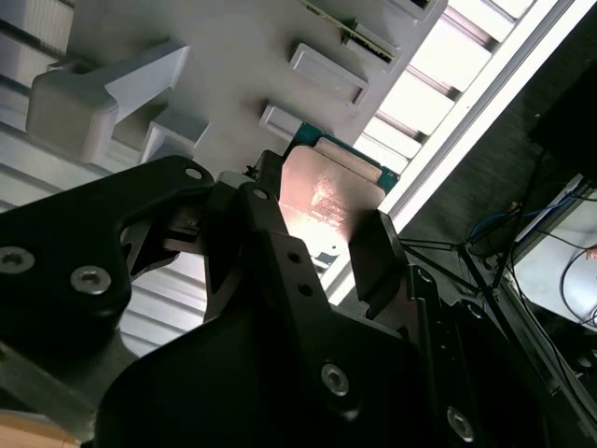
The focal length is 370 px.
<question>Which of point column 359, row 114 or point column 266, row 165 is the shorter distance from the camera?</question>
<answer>point column 266, row 165</answer>
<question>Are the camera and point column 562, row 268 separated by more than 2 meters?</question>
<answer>No.</answer>
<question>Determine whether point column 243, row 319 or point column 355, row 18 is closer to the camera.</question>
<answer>point column 243, row 319</answer>
